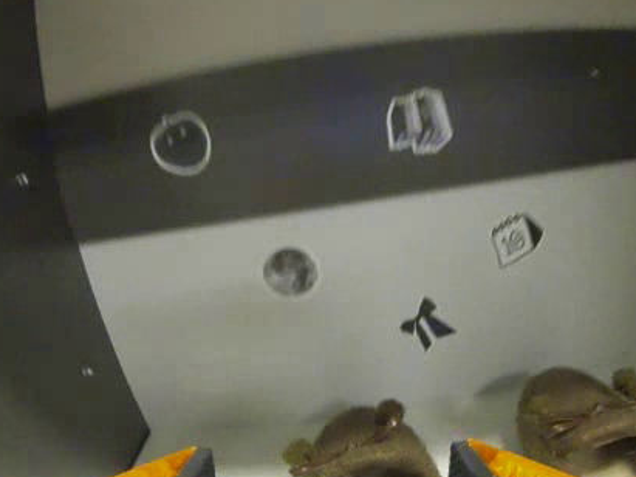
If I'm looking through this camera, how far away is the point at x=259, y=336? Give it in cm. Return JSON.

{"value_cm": 38.2}

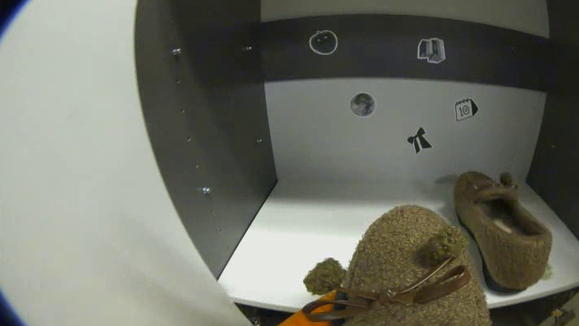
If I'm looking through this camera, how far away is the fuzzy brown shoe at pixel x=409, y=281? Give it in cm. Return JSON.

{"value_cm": 9.7}

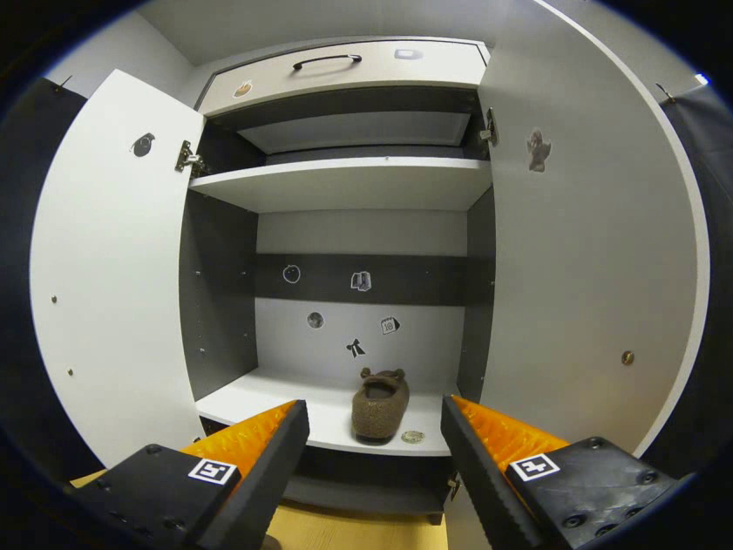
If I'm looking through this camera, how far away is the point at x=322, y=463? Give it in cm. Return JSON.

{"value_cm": 48.6}

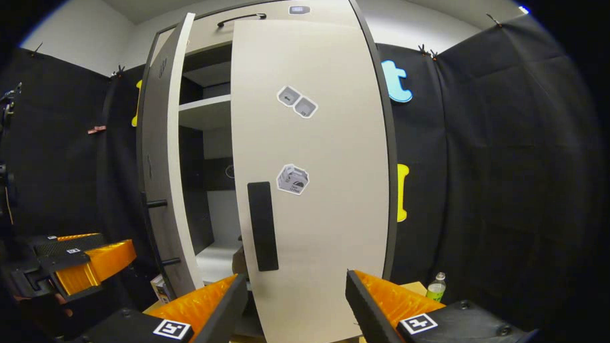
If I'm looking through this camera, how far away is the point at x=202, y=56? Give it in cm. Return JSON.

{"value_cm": 40.9}

